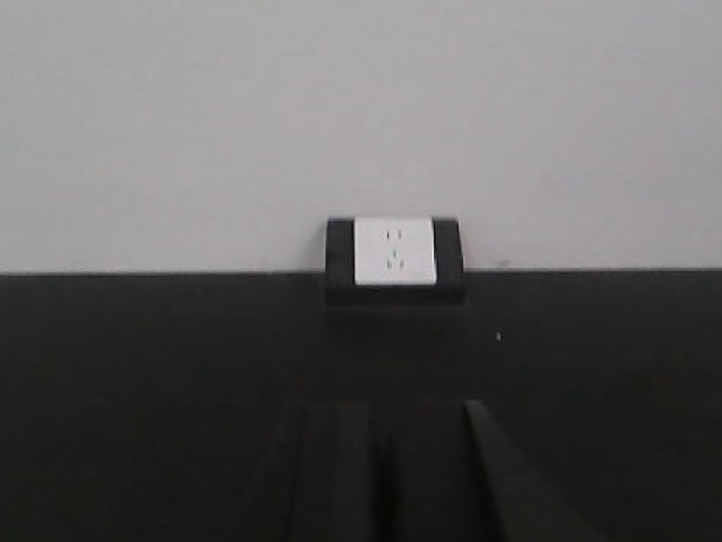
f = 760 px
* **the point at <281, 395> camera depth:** 659 millimetres
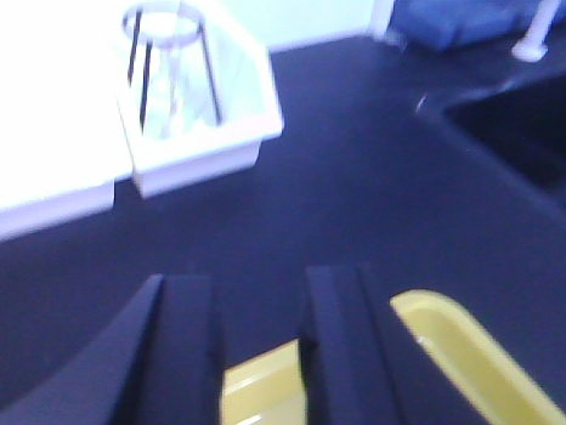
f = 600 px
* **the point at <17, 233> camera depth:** 524 millimetres
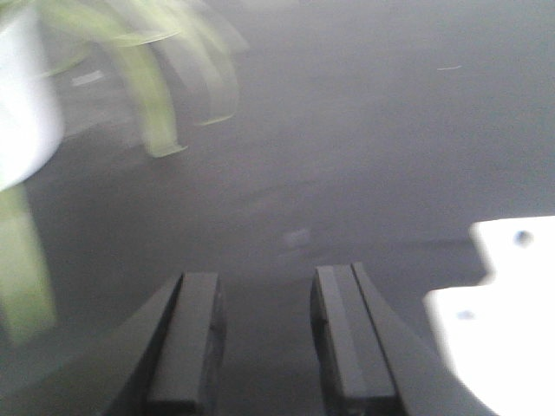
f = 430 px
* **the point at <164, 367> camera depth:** 81 millimetres
